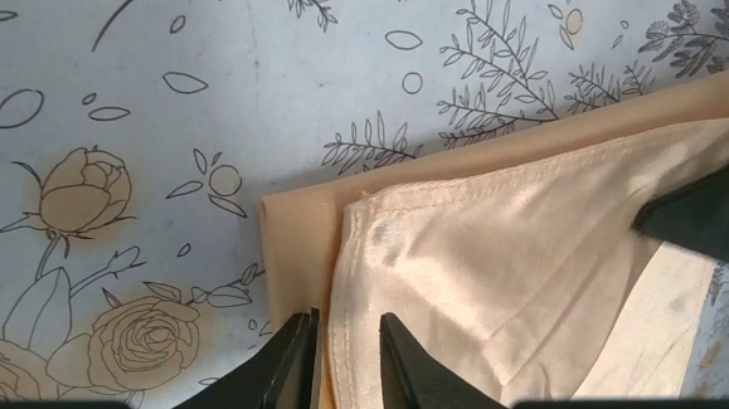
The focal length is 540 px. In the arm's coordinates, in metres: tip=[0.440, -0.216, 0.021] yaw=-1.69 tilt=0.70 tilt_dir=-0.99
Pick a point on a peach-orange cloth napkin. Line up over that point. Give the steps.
Peach-orange cloth napkin: at (615, 155)
Going straight down, the gripper lands at: (333, 307)
Error right in the picture ≈ 0.115 m
Error up in the picture ≈ 0.029 m
Picture right, in the arm's axes = (cos(yaw), sin(yaw)) = (cos(-1.69), sin(-1.69)) = (-0.119, -0.993)
Picture up, in the arm's axes = (-sin(yaw), cos(yaw)) = (0.993, -0.119)
Move = error right × picture right + error up × picture up = 0.115 × (-0.119, -0.993) + 0.029 × (0.993, -0.119) = (0.015, -0.118) m
Target = tip + move = (0.440, -0.216) + (0.015, -0.118) = (0.455, -0.334) m
Length of the move = √(0.015² + (-0.118)²) = 0.119 m
Lined up to begin with (within 0.02 m)? 0.119 ≥ 0.02, so no
